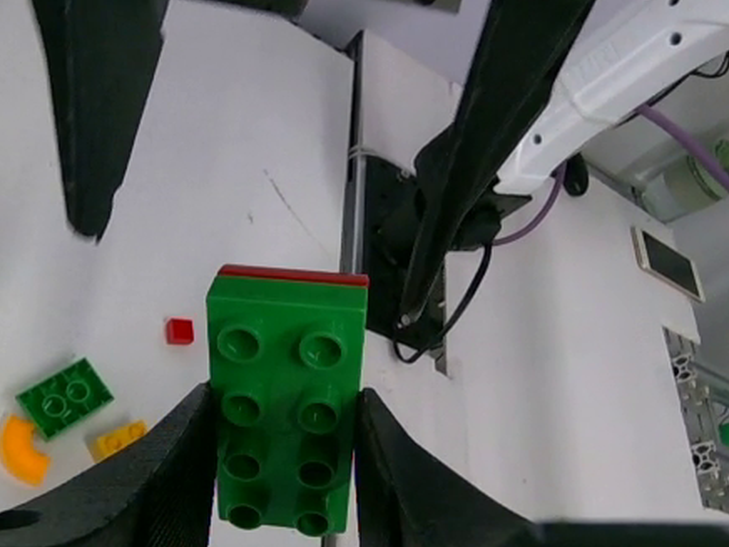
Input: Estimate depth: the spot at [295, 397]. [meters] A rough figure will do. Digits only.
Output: 0.13
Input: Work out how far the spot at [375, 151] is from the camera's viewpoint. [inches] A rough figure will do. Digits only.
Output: 27
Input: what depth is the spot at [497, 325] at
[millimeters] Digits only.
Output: 692
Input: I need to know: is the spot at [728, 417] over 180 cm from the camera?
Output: no
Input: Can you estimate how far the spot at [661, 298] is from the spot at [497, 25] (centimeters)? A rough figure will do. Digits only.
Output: 90
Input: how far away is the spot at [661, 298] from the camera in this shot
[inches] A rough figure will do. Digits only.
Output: 37
